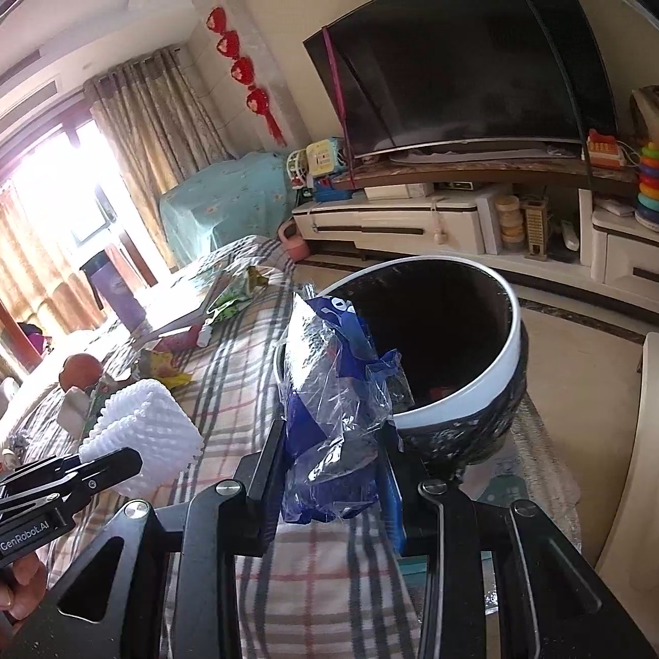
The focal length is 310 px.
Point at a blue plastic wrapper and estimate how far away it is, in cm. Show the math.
Location: (339, 397)
Endpoints: (285, 409), (391, 408)
Size in pixels = √((391 − 285)² + (409 − 408)²) = 106 px
Actual size ≈ 3.9 cm
Depth = focal length × actual size ÷ size in pixels = 310 × 3.9 ÷ 106 = 11.4 cm
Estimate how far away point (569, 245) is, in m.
0.78
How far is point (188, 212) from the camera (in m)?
1.77
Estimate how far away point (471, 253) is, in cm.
103.0
